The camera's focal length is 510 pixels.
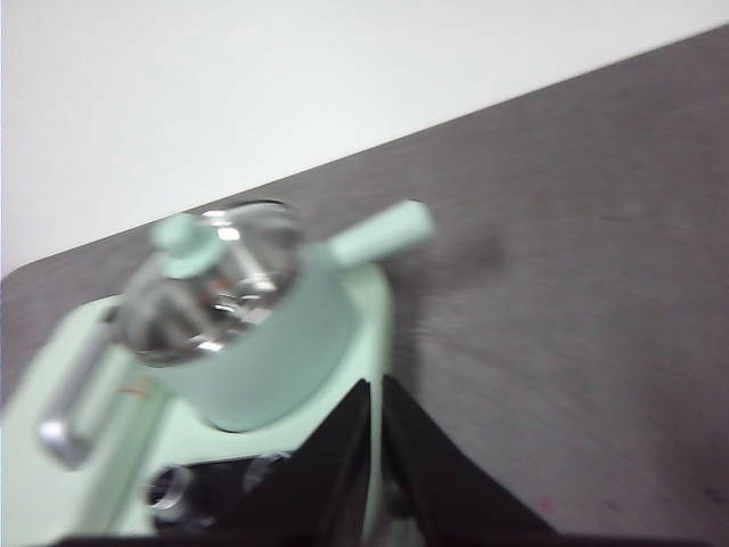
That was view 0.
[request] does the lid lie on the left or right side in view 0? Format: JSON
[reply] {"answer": "left"}
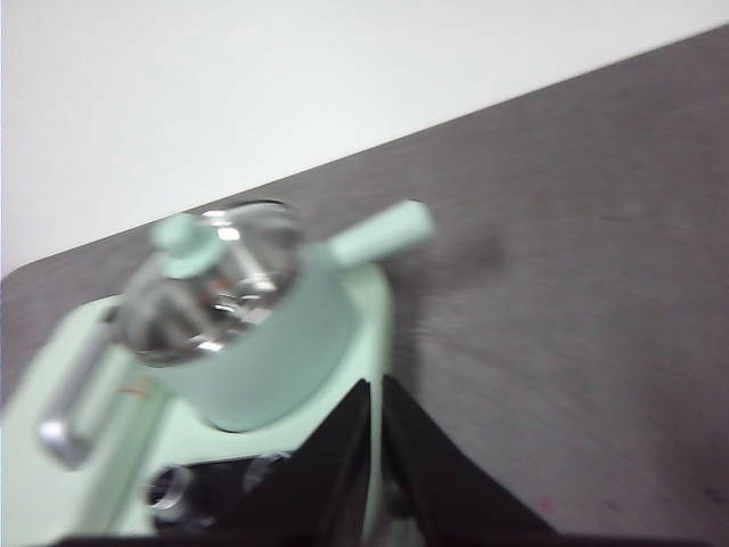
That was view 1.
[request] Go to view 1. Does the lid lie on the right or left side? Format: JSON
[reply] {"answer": "left"}
